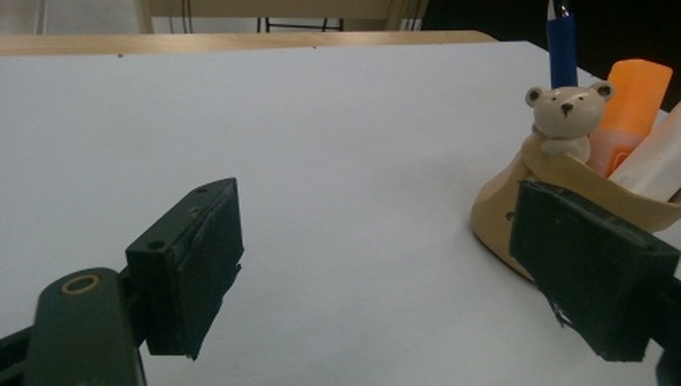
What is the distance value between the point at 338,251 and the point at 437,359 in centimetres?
7.4

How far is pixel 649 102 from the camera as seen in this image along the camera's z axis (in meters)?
0.178

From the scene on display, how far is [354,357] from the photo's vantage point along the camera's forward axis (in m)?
0.154

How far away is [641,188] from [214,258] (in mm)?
188

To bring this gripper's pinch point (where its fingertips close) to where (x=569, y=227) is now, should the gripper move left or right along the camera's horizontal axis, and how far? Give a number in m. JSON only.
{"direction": "right", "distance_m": 0.043}

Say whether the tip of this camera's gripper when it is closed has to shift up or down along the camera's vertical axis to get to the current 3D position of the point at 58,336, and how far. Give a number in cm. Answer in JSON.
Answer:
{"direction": "down", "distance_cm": 1.9}

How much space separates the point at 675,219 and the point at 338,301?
0.158 meters

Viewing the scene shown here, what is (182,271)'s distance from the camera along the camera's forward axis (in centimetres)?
6.7

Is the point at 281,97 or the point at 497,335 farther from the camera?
the point at 281,97

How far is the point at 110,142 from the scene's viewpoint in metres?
0.232

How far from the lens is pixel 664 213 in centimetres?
15.1

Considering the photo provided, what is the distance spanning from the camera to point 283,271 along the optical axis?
0.597ft

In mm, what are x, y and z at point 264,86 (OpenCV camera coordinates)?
(-71, -100, 324)

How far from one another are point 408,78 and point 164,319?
37.9 cm

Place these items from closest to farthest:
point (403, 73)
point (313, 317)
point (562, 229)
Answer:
point (562, 229) < point (313, 317) < point (403, 73)

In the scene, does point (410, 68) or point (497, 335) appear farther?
point (410, 68)

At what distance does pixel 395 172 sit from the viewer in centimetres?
26.0

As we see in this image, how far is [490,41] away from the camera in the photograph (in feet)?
2.051

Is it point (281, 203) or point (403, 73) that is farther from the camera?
point (403, 73)

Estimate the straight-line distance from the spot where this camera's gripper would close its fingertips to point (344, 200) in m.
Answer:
0.118

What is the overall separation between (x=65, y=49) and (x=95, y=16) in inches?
88.64

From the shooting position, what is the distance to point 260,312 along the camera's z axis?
163 mm

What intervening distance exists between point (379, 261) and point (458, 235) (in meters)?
0.060

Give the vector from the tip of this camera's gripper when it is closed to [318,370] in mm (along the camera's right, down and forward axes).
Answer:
(-19, 74, 37)

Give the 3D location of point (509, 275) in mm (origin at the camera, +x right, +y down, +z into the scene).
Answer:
(100, 49, 205)

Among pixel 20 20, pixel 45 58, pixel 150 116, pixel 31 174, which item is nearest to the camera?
pixel 31 174

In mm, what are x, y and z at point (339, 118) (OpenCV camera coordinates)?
(-1, -65, 305)
